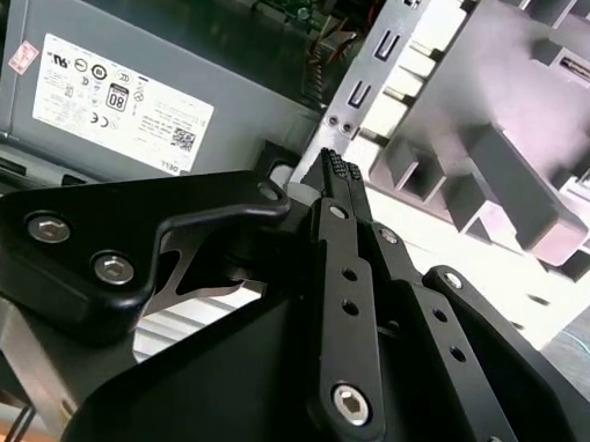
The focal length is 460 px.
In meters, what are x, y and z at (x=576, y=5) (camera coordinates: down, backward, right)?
(-0.149, -0.306, 0.194)

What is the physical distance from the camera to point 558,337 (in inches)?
67.13

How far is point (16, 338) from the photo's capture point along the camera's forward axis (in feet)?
0.247

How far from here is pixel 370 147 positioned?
1.273 feet

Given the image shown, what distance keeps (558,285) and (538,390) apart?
43.2 cm

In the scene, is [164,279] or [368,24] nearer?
[164,279]

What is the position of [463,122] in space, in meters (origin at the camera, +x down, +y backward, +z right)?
(-0.080, -0.365, 0.135)

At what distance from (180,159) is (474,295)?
158 mm

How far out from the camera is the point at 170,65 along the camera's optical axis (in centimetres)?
20.0

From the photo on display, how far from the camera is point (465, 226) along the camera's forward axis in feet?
1.224

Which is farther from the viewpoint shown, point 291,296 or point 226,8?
point 226,8

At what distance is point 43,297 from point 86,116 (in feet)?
0.551

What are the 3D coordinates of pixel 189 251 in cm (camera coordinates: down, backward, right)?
(0.7, -9.9, -2.3)

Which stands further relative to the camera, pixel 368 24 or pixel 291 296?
pixel 368 24

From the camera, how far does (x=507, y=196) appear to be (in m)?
0.307

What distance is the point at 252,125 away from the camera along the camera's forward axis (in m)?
0.213

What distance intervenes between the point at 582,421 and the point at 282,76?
0.622 feet

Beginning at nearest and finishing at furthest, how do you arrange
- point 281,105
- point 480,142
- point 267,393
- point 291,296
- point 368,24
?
point 267,393
point 291,296
point 368,24
point 281,105
point 480,142

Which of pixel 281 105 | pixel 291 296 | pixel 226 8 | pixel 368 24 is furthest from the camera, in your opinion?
pixel 226 8

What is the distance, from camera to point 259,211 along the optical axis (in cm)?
10.6

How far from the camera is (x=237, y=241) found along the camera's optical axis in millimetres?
109

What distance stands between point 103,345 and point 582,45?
381 millimetres
